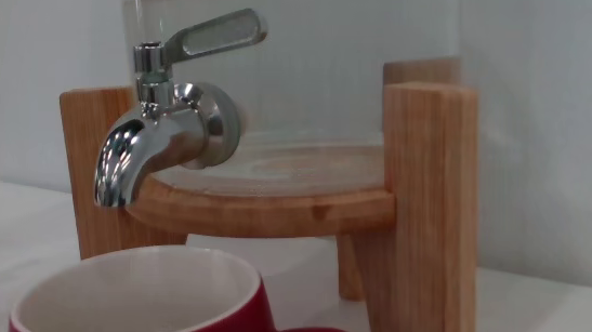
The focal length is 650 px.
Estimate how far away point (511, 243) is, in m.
0.418
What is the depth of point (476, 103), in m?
0.218
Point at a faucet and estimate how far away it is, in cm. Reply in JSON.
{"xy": [161, 128], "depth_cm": 22.6}
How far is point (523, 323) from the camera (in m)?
0.347
